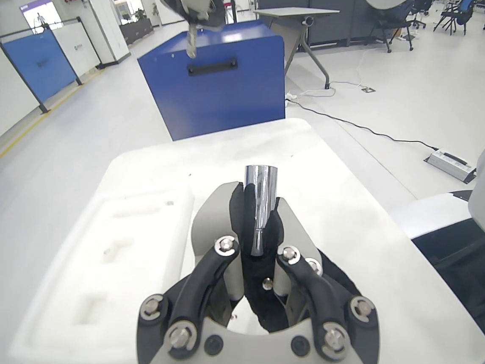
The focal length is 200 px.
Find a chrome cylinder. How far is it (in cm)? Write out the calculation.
Position in the image: (262, 189)
Opposite edges: (257, 256), (261, 165)
Apparent span = sqrt((261 - 257)^2 + (256 - 165)^2) = 91 px
Real span ≈ 5.0 cm
Distance from the camera = focal length * real span / apparent span = 200 * 5.0 / 91 = 11.0 cm
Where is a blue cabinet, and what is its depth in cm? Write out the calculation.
Position in the image: (220, 81)
Opposite edges: (151, 92), (283, 65)
Apparent span = sqrt((283 - 151)^2 + (92 - 65)^2) = 135 px
Real span ≈ 40.0 cm
Distance from the camera = focal length * real span / apparent span = 200 * 40.0 / 135 = 59.3 cm
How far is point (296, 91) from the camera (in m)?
2.40
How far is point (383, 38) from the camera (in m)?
3.33
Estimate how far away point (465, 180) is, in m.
1.16
